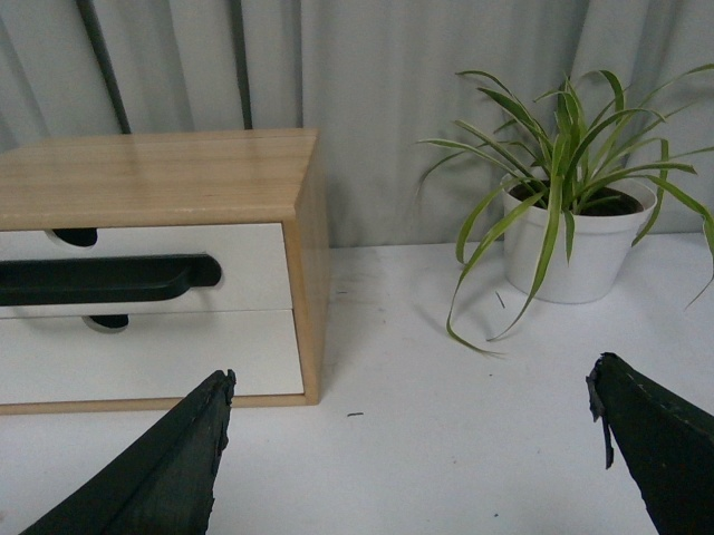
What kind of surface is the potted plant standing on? It is standing on a white tabletop.
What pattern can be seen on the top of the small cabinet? Light wood grain
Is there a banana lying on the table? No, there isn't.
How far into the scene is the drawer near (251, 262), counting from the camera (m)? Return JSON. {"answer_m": 0.347}
